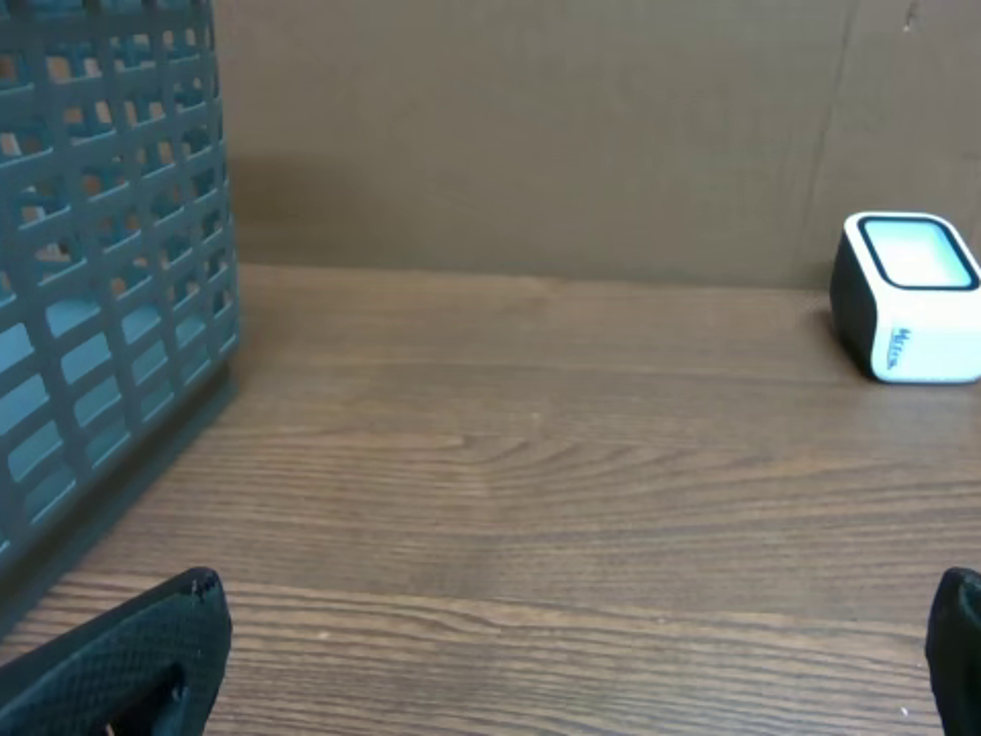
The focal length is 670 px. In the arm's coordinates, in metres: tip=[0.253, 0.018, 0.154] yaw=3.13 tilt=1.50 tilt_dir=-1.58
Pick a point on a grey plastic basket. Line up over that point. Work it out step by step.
Grey plastic basket: pixel (78, 309)
Where the gripper would land: below the image
Gap right in the image ~ -0.207 m
Gap up in the image ~ 0.189 m
Image right, in the arm's axes = (cos(yaw), sin(yaw)) = (cos(3.13), sin(3.13)) = (-1.000, 0.012)
Image up, in the arm's axes = (-sin(yaw), cos(yaw)) = (-0.012, -1.000)
Move = gap right * image right + gap up * image up = -0.207 * (-1.000, 0.012) + 0.189 * (-0.012, -1.000) = (0.205, -0.191) m
Goal = tip + move = (0.253, 0.018) + (0.205, -0.191) = (0.458, -0.173) m
Length of the move = sqrt(0.205**2 + (-0.191)**2) = 0.280 m
Lined up already (within 0.02 m)? 0.280 >= 0.02, so no
